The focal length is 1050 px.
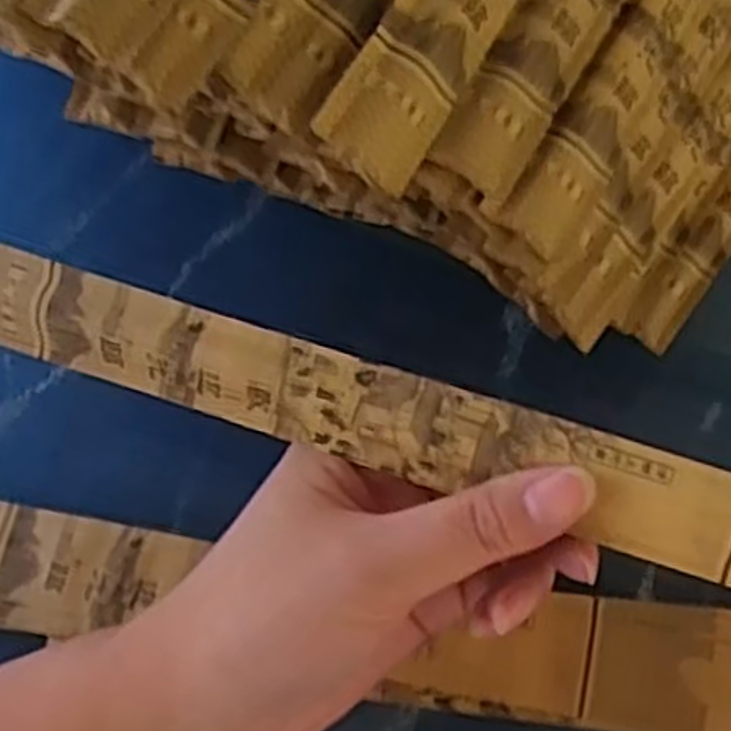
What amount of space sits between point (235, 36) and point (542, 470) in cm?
12.8

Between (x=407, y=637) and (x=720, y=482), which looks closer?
(x=720, y=482)

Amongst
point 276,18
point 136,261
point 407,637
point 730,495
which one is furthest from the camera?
point 136,261

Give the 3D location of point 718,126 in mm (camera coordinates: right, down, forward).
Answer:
(104, -70, 300)

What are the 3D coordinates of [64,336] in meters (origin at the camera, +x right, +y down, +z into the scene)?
(-0.081, -0.008, 0.289)

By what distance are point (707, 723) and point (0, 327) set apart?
23.2 cm

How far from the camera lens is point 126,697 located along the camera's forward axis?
262 mm

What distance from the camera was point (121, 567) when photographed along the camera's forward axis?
334 millimetres

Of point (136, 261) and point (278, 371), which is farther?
point (136, 261)

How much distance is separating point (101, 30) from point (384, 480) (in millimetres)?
128

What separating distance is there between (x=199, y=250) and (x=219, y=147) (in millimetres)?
55

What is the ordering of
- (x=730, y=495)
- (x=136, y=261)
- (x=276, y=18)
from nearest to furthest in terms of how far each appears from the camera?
(x=730, y=495), (x=276, y=18), (x=136, y=261)

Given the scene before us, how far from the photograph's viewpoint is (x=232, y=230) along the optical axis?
1.240 ft

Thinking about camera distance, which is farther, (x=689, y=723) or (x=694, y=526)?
(x=689, y=723)

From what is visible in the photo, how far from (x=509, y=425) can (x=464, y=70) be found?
0.092 meters

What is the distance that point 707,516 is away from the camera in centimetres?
23.4

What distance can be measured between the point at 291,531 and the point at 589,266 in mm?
110

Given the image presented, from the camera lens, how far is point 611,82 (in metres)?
0.284

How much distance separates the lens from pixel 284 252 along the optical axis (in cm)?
38.3

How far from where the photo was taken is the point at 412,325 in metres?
0.385

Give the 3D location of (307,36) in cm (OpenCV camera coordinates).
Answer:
(-1.4, -8.2, 26.1)

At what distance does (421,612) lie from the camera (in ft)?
0.968

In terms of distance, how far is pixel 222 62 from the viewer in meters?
0.255
